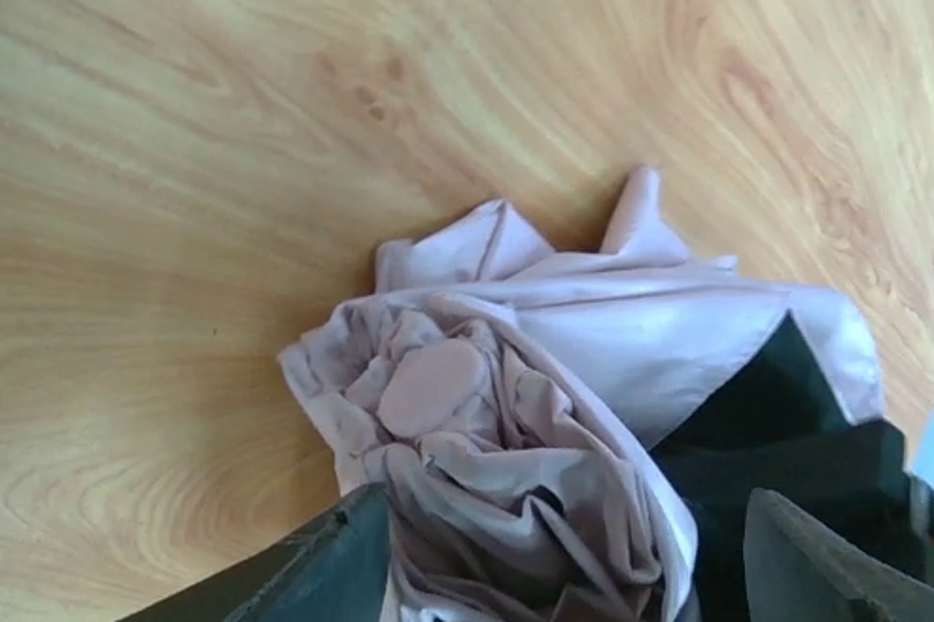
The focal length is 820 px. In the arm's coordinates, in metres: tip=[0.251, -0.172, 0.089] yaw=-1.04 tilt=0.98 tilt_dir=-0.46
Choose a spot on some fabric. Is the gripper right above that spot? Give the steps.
Fabric: at (494, 380)
Going straight down, the gripper lands at: (294, 387)
Offset right in the picture ≈ 0.010 m
Offset up in the picture ≈ 0.014 m
Picture right, in the arm's axes = (cos(yaw), sin(yaw)) = (cos(-1.04), sin(-1.04)) = (0.506, -0.862)
Picture up, in the arm's axes = (-sin(yaw), cos(yaw)) = (0.862, 0.506)
Move = offset right × picture right + offset up × picture up = 0.010 × (0.506, -0.862) + 0.014 × (0.862, 0.506) = (0.017, -0.002) m
New position = tip + move = (0.251, -0.172) + (0.017, -0.002) = (0.268, -0.174) m
Length of the move = √(0.017² + (-0.002)²) = 0.017 m
Lined up (within 0.02 m)? 0.017 < 0.02, so yes
